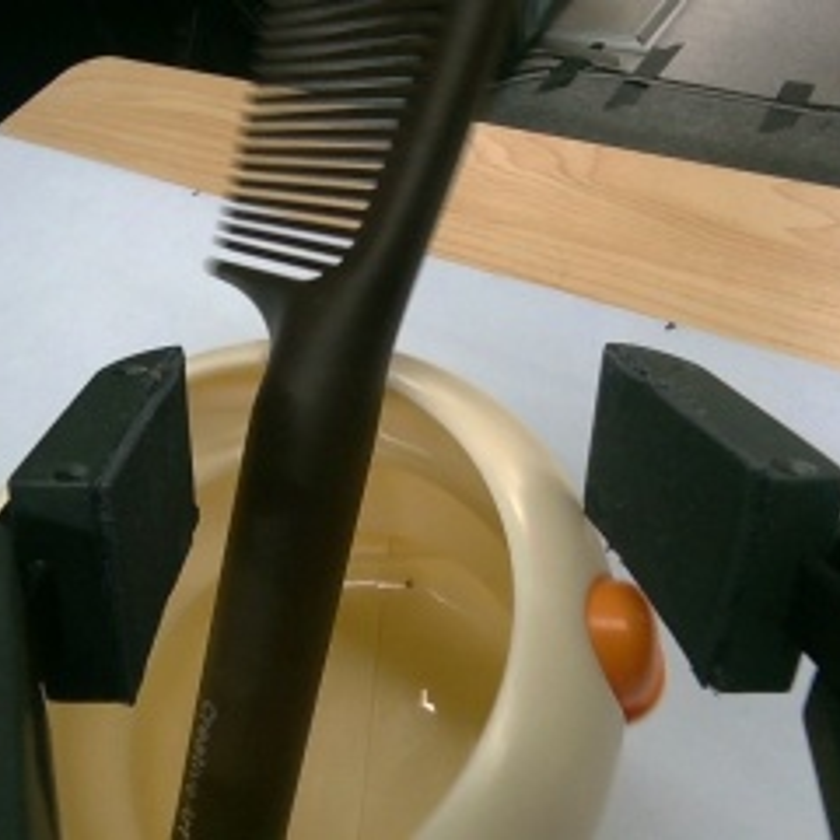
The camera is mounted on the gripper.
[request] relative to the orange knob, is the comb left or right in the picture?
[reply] left
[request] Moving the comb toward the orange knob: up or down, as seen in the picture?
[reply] down
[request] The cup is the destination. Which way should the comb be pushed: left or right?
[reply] right
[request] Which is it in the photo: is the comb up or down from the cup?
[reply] up
